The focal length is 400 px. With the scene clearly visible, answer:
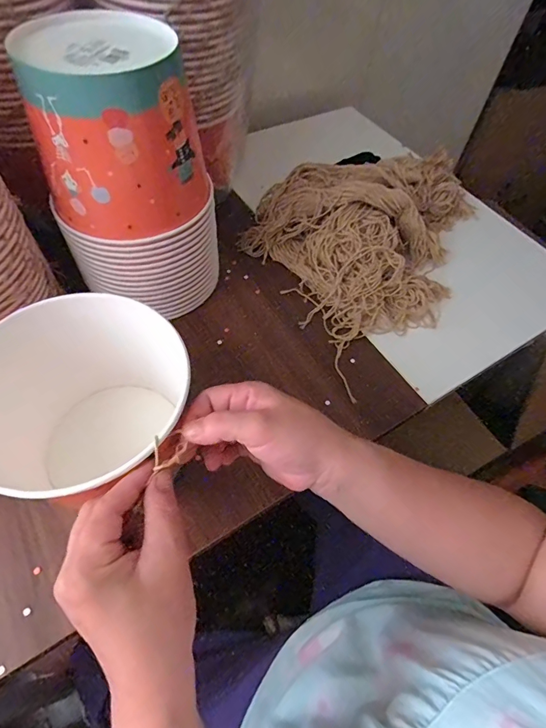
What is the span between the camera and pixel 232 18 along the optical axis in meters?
0.419

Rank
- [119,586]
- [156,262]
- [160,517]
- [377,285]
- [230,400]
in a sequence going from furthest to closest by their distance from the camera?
[377,285]
[156,262]
[230,400]
[160,517]
[119,586]

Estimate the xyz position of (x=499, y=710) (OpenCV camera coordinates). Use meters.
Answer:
(0.123, 0.189, 0.218)

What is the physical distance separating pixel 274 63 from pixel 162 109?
0.789 meters

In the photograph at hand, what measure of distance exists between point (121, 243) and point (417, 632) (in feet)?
1.448

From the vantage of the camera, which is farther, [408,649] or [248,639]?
[248,639]

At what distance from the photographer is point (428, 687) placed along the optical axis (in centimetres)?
26.0

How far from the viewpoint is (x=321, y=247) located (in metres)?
0.500

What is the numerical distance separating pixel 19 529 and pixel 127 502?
183 millimetres

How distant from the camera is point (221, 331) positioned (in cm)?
48.1

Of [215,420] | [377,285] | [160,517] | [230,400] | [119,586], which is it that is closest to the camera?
[119,586]

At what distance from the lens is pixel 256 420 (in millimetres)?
265

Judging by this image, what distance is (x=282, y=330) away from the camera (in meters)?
0.488

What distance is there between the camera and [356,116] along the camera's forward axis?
820 millimetres

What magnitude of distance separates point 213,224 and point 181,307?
0.105m

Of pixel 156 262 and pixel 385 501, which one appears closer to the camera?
pixel 385 501

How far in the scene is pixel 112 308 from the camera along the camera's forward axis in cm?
32.9

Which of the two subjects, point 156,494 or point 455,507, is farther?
point 455,507

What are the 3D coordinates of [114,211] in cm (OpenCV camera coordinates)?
(-14.2, -13.7, 36.1)

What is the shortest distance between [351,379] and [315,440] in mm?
204

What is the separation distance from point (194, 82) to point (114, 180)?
0.185 meters

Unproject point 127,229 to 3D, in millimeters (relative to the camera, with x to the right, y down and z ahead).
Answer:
(-136, -126, 375)

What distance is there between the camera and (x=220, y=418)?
0.270m
